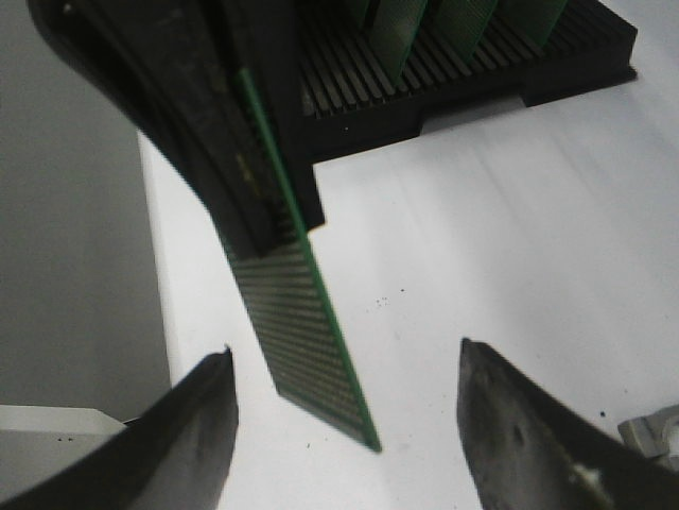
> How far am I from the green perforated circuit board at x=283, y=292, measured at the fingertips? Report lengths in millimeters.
Around 27 millimeters, I'd say.
